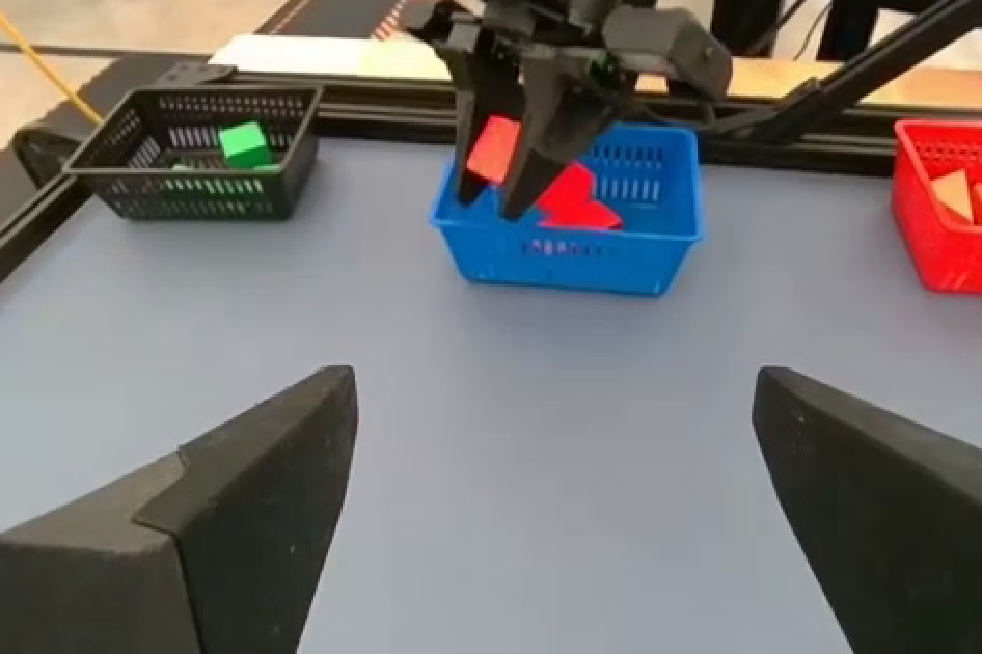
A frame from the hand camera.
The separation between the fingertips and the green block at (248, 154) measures 17.3 inches.
